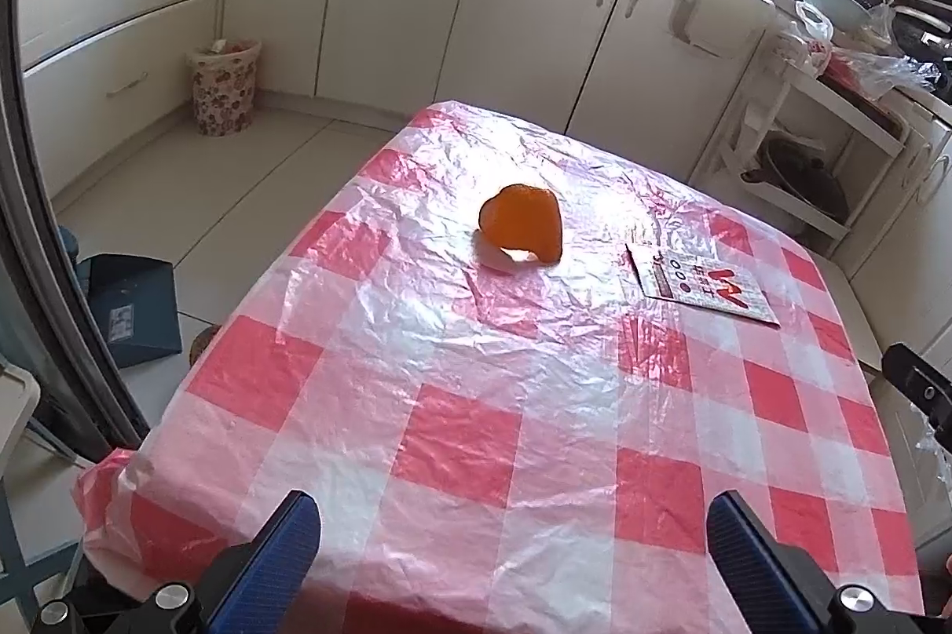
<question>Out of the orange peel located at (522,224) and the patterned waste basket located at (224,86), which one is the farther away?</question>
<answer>patterned waste basket</answer>
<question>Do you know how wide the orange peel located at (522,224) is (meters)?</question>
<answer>0.062</answer>
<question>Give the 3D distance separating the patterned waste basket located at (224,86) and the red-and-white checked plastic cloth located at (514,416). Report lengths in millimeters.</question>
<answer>1322</answer>
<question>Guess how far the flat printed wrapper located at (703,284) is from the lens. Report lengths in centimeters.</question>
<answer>39.2</answer>
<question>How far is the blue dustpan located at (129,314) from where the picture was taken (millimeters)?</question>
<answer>664</answer>
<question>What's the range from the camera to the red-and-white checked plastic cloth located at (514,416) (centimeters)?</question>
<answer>25.1</answer>
